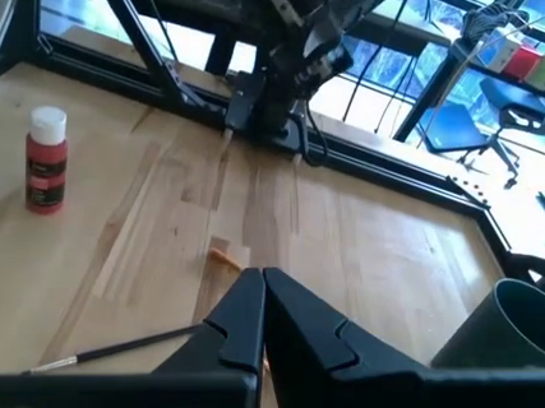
Query: I'd like the distance from the camera to point (544, 207).
Options: 37.7 cm | 315.2 cm | 76.5 cm | 155.2 cm
Result: 315.2 cm
Query: Between point (442, 125) and point (497, 47), what's the distance?
Options: 81.6 cm | 51.3 cm | 129.8 cm
Result: 129.8 cm
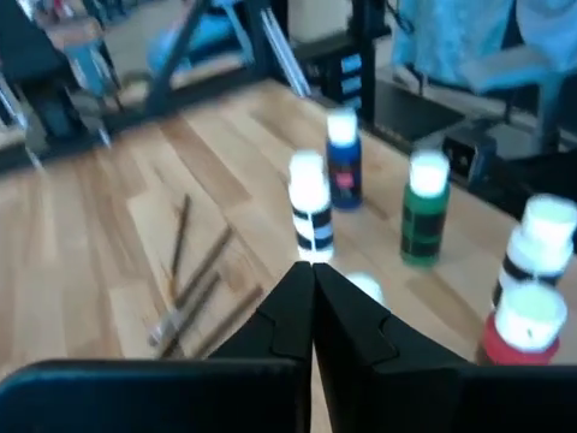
Query: I'd like the distance from the camera to point (188, 310).
Options: 67.9 cm | 16.5 cm | 33.5 cm
Result: 33.5 cm
Query: Between point (302, 342) and point (260, 205), what's the distance?
Options: 37.5 cm | 75.0 cm
Result: 37.5 cm
